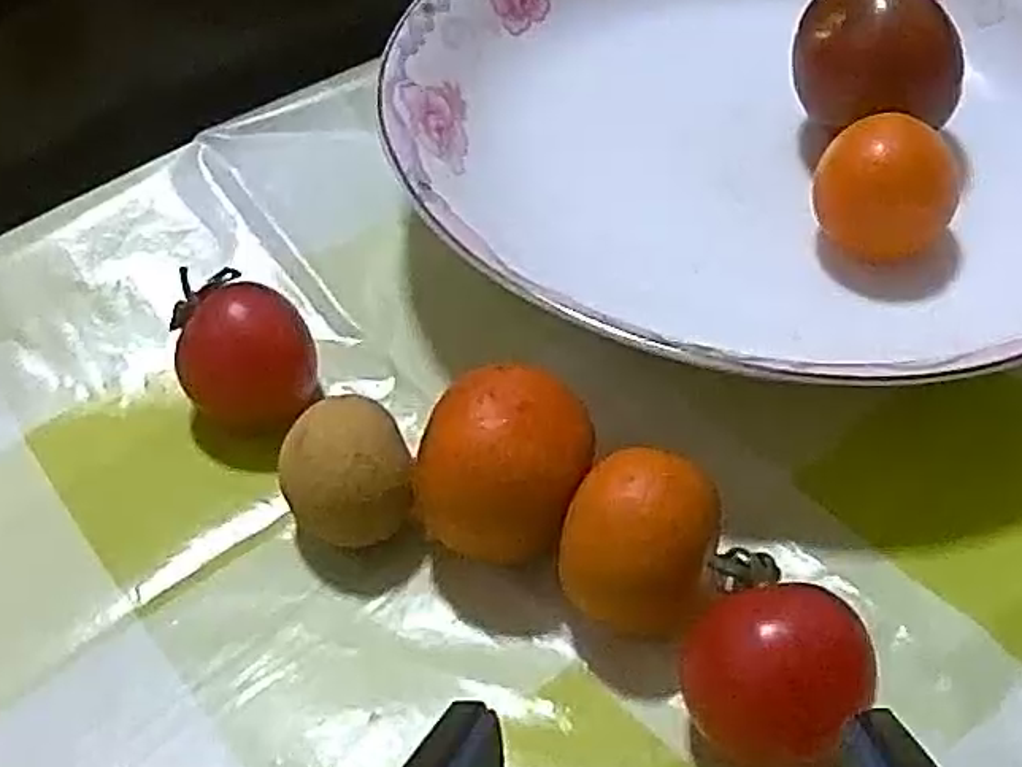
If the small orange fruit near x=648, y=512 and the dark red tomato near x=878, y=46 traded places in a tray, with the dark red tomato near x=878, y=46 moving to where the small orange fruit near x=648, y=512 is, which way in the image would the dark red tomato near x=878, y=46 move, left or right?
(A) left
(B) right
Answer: A
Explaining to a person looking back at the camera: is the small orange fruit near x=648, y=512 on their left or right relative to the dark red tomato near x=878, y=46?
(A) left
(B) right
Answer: B
